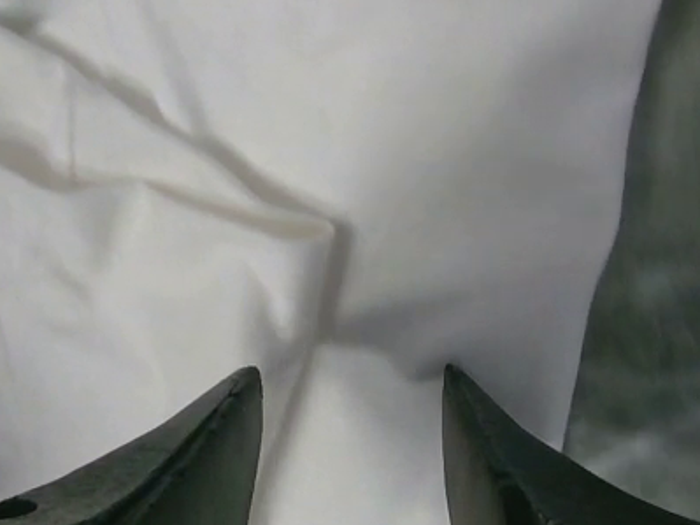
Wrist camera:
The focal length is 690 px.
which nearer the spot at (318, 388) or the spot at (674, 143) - the spot at (674, 143)
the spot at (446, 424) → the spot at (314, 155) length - 60 mm
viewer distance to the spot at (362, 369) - 153 mm
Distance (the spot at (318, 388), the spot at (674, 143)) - 91 mm
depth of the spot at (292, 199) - 144 mm
